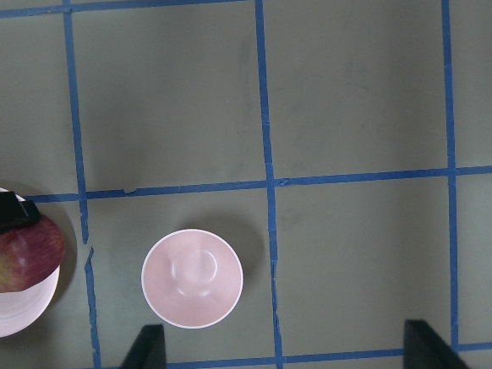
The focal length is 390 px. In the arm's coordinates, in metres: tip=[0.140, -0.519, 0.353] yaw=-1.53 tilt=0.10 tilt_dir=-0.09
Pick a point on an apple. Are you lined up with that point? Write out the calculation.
Apple: pixel (20, 257)
Where the gripper would land: (261, 232)
Offset right in the picture: about -0.275 m
Offset up in the picture: about -0.015 m
Picture right, in the arm's axes = (cos(yaw), sin(yaw)) = (cos(-1.53), sin(-1.53)) = (0.041, -0.999)
Picture up, in the arm's axes = (-sin(yaw), cos(yaw)) = (0.999, 0.041)
Move = offset right * picture right + offset up * picture up = -0.275 * (0.041, -0.999) + (-0.015) * (0.999, 0.041) = (-0.026, 0.274) m
New position = tip + move = (0.140, -0.519) + (-0.026, 0.274) = (0.114, -0.245) m
Distance to move = sqrt((-0.026)^2 + 0.274^2) = 0.275 m
Lined up (within 0.02 m)? 0.275 >= 0.02, so no
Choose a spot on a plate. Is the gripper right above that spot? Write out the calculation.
Plate: pixel (192, 269)
Where the gripper would land: (261, 232)
Offset right in the picture: about -0.091 m
Offset up in the picture: about -0.046 m
Picture right, in the arm's axes = (cos(yaw), sin(yaw)) = (cos(-1.53), sin(-1.53)) = (0.041, -0.999)
Picture up, in the arm's axes = (-sin(yaw), cos(yaw)) = (0.999, 0.041)
Move = offset right * picture right + offset up * picture up = -0.091 * (0.041, -0.999) + (-0.046) * (0.999, 0.041) = (-0.050, 0.089) m
New position = tip + move = (0.140, -0.519) + (-0.050, 0.089) = (0.090, -0.430) m
Distance to move = sqrt((-0.050)^2 + 0.089^2) = 0.102 m
Lined up (within 0.02 m)? 0.102 >= 0.02, so no
